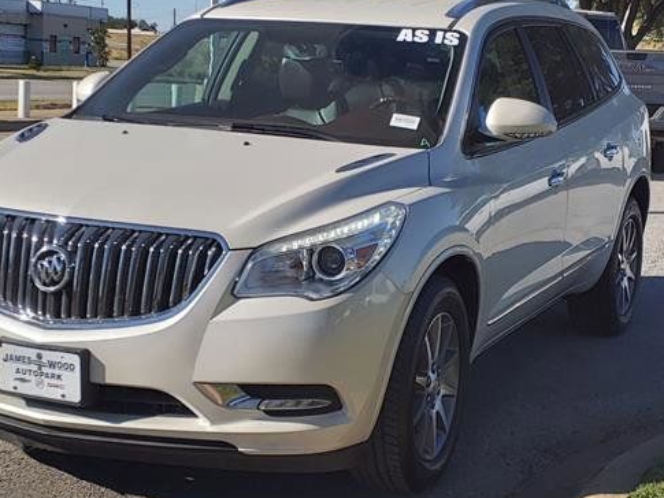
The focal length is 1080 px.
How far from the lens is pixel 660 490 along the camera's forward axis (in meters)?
3.97

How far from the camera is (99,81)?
17.3ft

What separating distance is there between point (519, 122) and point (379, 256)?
1.22 meters

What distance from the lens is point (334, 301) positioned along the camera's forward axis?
136 inches

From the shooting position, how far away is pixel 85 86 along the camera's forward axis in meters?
5.34

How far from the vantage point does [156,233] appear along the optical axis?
3.49m

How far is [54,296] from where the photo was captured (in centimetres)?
353

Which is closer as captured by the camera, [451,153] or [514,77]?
[451,153]

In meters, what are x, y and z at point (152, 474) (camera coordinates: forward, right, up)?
(4.23, -0.71, -0.89)

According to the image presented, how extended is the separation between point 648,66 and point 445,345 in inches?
458

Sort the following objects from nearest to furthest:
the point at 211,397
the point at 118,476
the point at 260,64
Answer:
the point at 211,397 → the point at 118,476 → the point at 260,64

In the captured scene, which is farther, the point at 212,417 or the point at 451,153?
the point at 451,153

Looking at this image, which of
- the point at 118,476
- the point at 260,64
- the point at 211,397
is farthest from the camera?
the point at 260,64

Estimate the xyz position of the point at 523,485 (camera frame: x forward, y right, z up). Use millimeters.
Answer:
(4397, 777, -958)

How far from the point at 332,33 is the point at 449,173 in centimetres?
111

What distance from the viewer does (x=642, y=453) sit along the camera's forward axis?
4445 millimetres

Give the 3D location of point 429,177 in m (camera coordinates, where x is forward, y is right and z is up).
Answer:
(4.12, 0.37, 0.27)

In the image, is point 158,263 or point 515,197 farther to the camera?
point 515,197

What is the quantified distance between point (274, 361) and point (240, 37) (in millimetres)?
2321

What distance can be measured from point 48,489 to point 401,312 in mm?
1539

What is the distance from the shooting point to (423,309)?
385cm

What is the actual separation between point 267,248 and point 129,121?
1541mm

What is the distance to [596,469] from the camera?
4515 mm
